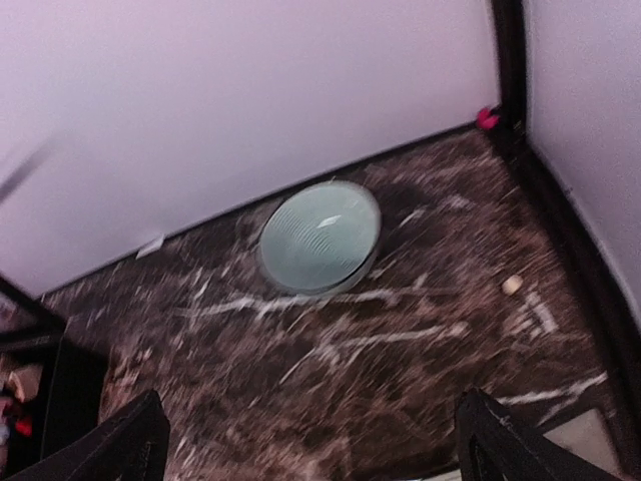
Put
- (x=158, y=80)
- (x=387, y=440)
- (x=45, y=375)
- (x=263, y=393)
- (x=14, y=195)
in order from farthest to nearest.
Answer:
(x=14, y=195) → (x=45, y=375) → (x=158, y=80) → (x=263, y=393) → (x=387, y=440)

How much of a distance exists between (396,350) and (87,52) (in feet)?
1.369

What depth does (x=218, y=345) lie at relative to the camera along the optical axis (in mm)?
340

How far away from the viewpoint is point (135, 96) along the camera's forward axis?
1.057 ft

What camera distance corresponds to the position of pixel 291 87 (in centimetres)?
34.2

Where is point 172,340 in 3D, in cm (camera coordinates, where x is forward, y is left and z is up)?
(37.2, 16.3, -11.7)

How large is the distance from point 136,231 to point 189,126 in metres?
0.215

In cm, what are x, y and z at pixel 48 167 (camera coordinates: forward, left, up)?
(37.1, 36.2, 10.1)

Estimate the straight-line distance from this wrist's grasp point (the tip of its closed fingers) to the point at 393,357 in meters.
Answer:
0.187

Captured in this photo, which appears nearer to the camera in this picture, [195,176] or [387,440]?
[387,440]

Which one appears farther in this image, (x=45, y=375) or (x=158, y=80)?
(x=45, y=375)

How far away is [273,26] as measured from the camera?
0.287m

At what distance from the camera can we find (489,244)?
0.915 feet

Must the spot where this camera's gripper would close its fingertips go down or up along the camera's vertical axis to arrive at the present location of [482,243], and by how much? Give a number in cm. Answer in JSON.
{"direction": "up", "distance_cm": 5.0}

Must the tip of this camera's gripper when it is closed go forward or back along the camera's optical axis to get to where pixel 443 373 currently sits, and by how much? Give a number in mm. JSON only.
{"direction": "forward", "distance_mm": 145}

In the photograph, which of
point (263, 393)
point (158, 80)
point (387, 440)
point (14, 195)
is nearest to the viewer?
point (387, 440)

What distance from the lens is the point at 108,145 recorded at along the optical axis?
364mm

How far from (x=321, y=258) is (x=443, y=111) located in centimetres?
23.9

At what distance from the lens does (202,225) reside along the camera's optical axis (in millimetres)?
463

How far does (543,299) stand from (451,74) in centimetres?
26.2

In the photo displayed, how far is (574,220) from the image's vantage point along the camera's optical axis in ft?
0.859

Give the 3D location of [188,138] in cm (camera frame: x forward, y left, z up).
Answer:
(37.6, 14.4, 12.1)

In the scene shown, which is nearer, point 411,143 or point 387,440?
point 387,440

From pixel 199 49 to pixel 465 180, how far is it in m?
0.301

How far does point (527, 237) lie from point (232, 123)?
327 mm

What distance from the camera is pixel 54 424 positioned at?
286mm

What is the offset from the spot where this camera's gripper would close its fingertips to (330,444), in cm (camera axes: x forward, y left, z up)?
(14.9, -1.5, -11.1)
